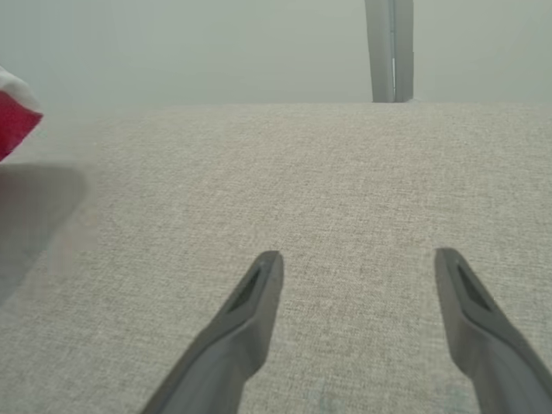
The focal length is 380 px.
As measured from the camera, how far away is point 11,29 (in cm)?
90.4

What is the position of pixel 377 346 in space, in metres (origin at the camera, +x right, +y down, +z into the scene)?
(0.040, 0.055, 0.144)

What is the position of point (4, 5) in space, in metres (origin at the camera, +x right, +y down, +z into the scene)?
(-0.544, -0.407, 0.868)

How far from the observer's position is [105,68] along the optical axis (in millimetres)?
870

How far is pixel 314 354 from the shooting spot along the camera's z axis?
149mm

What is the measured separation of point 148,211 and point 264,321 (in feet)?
0.632

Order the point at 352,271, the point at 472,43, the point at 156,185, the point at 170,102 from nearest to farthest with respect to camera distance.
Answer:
the point at 352,271 < the point at 156,185 < the point at 472,43 < the point at 170,102

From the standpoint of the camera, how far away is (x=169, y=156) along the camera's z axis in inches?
12.85

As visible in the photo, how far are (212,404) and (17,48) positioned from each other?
1.092 m

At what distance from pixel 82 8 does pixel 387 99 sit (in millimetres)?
603

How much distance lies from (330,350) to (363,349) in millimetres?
13

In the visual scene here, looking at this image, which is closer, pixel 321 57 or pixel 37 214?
pixel 37 214

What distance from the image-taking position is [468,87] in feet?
1.949

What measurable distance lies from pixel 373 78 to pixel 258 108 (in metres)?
0.333

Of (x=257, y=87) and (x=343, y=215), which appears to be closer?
(x=343, y=215)

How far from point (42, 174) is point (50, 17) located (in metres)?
0.651

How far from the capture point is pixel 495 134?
0.839ft

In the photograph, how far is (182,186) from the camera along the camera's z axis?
27.9 centimetres

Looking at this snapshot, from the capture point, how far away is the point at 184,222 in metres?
0.243

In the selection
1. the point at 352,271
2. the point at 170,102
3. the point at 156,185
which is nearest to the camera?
the point at 352,271

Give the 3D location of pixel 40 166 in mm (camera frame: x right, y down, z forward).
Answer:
(-202, -35, 369)

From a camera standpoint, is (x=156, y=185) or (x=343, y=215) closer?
(x=343, y=215)

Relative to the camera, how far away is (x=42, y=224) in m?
0.282
